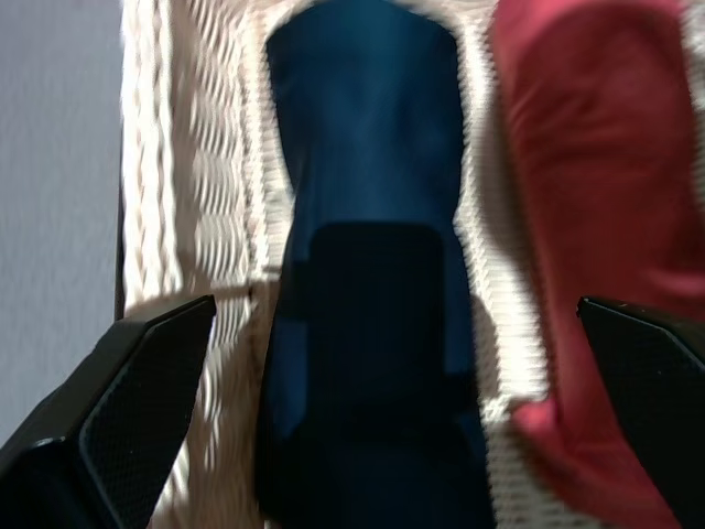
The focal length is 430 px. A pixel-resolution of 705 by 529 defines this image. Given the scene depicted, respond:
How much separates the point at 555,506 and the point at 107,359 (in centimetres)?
19.6

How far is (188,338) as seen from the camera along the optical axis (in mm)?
95

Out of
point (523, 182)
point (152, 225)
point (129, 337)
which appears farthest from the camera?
point (523, 182)

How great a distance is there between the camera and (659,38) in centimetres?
17.6

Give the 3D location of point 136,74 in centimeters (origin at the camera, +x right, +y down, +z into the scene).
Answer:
(-6.9, -6.3, 13.9)

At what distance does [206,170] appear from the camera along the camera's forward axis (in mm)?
164

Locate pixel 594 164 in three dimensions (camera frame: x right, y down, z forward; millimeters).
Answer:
(98, -42, 173)

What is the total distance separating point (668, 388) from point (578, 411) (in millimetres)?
109

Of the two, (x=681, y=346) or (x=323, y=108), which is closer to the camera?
(x=681, y=346)

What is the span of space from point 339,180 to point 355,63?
0.044 meters

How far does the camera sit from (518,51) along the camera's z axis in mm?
192

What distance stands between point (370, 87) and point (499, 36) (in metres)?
0.089

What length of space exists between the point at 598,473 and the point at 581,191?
0.113 meters

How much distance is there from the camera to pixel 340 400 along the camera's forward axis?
15.0 cm

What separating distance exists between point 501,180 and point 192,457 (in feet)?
0.569

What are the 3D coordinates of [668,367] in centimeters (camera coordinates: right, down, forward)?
(5.9, 1.8, 7.9)

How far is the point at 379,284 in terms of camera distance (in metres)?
0.152

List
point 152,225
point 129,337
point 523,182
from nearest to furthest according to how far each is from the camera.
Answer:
1. point 129,337
2. point 152,225
3. point 523,182

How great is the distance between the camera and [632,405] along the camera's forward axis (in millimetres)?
89

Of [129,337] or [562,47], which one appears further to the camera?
[562,47]

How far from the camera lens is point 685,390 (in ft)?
0.248

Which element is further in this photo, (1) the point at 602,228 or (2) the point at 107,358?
(1) the point at 602,228

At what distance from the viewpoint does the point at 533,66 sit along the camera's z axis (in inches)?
7.27
